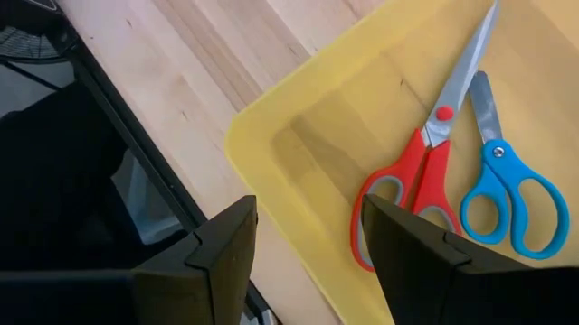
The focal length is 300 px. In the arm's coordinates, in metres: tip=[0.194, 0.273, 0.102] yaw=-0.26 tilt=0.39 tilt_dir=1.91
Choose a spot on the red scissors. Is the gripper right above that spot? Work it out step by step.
Red scissors: at (429, 136)
Spot straight below the gripper: (335, 179)
Error right in the image ~ 0.062 m
Error up in the image ~ 0.031 m
Image right, in the arm's axes = (cos(yaw), sin(yaw)) = (cos(-0.26), sin(-0.26)) = (0.966, -0.257)
Image up, in the arm's axes = (-sin(yaw), cos(yaw)) = (0.257, 0.966)
Move = error right * image right + error up * image up = 0.062 * (0.966, -0.257) + 0.031 * (0.257, 0.966) = (0.068, 0.014) m
Goal = tip + move = (0.194, 0.273) + (0.068, 0.014) = (0.262, 0.287) m
Distance to move = sqrt(0.068**2 + 0.014**2) = 0.069 m
Lined up (within 0.02 m)? 0.069 >= 0.02, so no
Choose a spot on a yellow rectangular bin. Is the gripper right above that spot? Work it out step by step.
Yellow rectangular bin: at (324, 129)
Spot straight below the gripper: (335, 179)
Error right in the image ~ -0.008 m
Error up in the image ~ 0.036 m
Image right, in the arm's axes = (cos(yaw), sin(yaw)) = (cos(-0.26), sin(-0.26)) = (0.966, -0.257)
Image up, in the arm's axes = (-sin(yaw), cos(yaw)) = (0.257, 0.966)
Move = error right * image right + error up * image up = -0.008 * (0.966, -0.257) + 0.036 * (0.257, 0.966) = (0.002, 0.037) m
Goal = tip + move = (0.194, 0.273) + (0.002, 0.037) = (0.196, 0.310) m
Distance to move = sqrt(0.002**2 + 0.037**2) = 0.037 m
Lined up (within 0.02 m)? 0.037 >= 0.02, so no
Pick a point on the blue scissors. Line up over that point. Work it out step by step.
Blue scissors: at (505, 171)
Spot straight below the gripper: (335, 179)
Error right in the image ~ 0.109 m
Error up in the image ~ 0.008 m
Image right, in the arm's axes = (cos(yaw), sin(yaw)) = (cos(-0.26), sin(-0.26)) = (0.966, -0.257)
Image up, in the arm's axes = (-sin(yaw), cos(yaw)) = (0.257, 0.966)
Move = error right * image right + error up * image up = 0.109 * (0.966, -0.257) + 0.008 * (0.257, 0.966) = (0.107, -0.020) m
Goal = tip + move = (0.194, 0.273) + (0.107, -0.020) = (0.301, 0.253) m
Distance to move = sqrt(0.107**2 + (-0.020)**2) = 0.109 m
Lined up before moving (within 0.02 m)? 0.109 >= 0.02, so no
